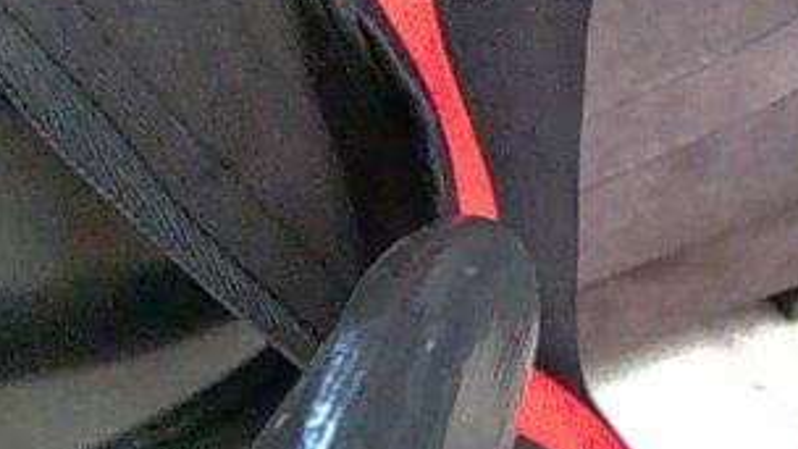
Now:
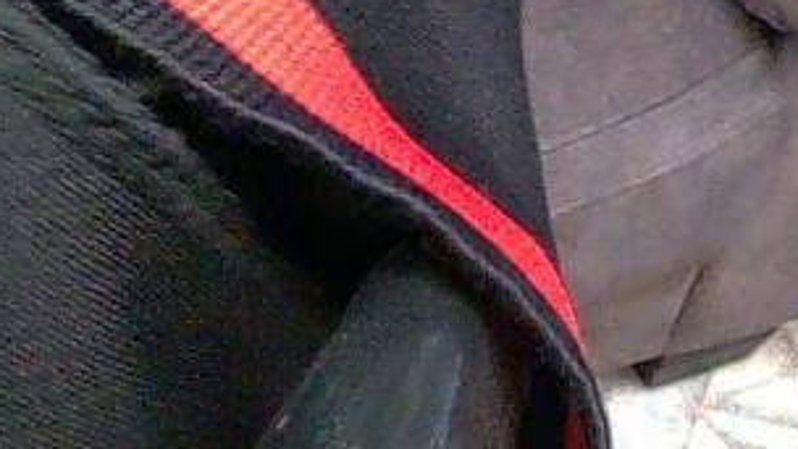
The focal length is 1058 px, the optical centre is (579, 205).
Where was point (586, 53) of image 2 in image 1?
out of view
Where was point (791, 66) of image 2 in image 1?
out of view
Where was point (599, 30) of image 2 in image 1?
out of view
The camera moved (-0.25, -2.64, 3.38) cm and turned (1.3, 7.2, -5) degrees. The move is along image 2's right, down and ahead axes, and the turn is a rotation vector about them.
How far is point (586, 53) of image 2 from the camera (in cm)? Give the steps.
In image 1: out of view, so can't triangulate
Estimated depth: about 65.9 cm
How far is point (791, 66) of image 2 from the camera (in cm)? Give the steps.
In image 1: out of view, so can't triangulate
Estimated depth: about 73.3 cm
